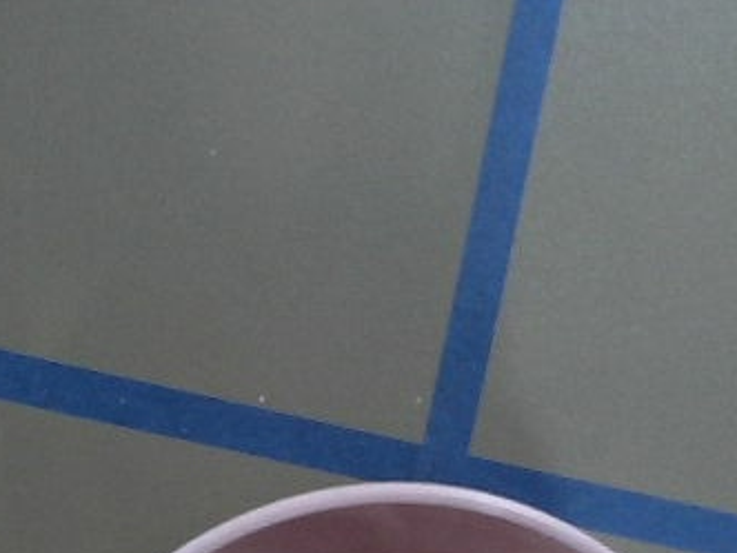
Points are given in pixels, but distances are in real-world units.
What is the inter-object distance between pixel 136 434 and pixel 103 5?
0.286 feet

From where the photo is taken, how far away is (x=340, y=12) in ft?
0.705

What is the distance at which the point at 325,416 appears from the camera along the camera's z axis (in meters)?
0.212

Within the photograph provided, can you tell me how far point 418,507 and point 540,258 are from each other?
0.068 meters

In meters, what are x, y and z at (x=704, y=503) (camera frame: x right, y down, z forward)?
(0.072, 0.048, 0.220)

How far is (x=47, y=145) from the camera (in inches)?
8.20

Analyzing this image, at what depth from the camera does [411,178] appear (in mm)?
215

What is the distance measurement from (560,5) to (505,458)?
0.312 ft

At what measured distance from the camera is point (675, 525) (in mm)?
219

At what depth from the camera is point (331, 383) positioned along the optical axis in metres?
0.213

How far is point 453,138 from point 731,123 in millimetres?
59

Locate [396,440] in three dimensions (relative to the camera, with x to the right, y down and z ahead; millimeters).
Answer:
(6, 34, 214)

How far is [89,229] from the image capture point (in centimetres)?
20.9

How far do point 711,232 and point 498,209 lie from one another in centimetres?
4.6

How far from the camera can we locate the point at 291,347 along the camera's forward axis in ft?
0.696

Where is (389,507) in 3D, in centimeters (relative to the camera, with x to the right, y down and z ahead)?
(0.4, 3.9, 17.3)

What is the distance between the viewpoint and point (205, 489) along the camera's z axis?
0.209 m

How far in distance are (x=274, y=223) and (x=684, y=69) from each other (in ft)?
0.302
